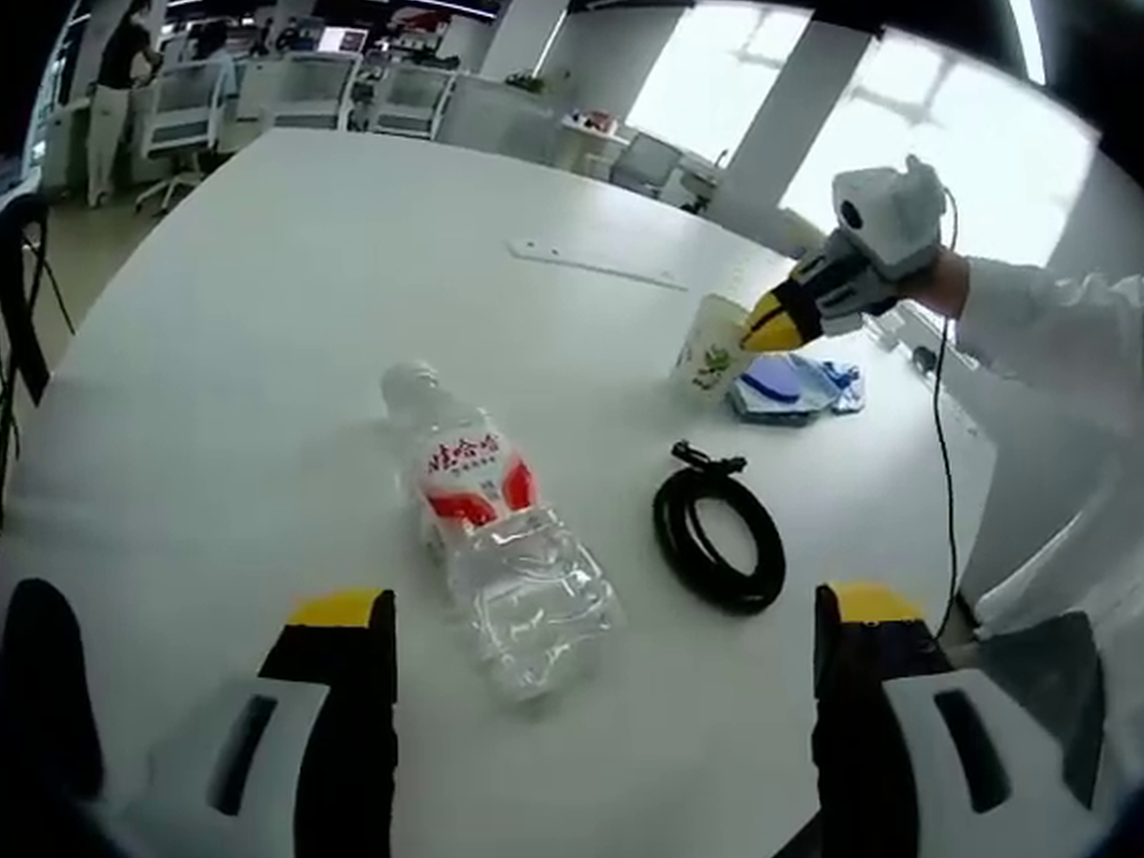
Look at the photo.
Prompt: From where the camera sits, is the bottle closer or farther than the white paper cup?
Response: closer

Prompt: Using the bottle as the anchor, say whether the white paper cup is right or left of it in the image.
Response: right

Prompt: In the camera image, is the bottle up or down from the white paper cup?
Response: down

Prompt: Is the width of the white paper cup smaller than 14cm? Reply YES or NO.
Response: YES

